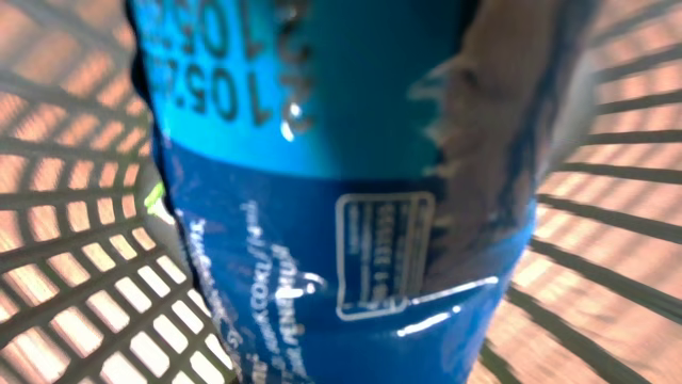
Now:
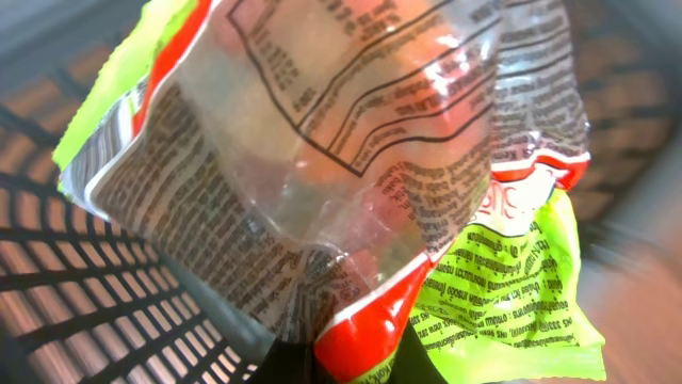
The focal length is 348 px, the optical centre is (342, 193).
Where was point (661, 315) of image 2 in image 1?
out of view
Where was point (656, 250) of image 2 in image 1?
out of view
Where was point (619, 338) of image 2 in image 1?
out of view
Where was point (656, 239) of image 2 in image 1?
out of view
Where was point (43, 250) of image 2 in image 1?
out of view
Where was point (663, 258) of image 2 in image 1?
out of view
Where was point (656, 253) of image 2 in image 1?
out of view
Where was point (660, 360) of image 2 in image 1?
out of view
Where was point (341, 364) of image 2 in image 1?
on the gripper
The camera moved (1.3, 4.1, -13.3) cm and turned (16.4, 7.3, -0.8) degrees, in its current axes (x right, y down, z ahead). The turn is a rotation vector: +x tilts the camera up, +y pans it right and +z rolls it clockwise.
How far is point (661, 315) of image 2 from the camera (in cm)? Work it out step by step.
Same point in image 1: out of view, so can't triangulate
Estimated depth ≈ 47.2 cm
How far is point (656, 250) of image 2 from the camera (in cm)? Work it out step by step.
Same point in image 1: out of view, so can't triangulate
Estimated depth ≈ 49.1 cm
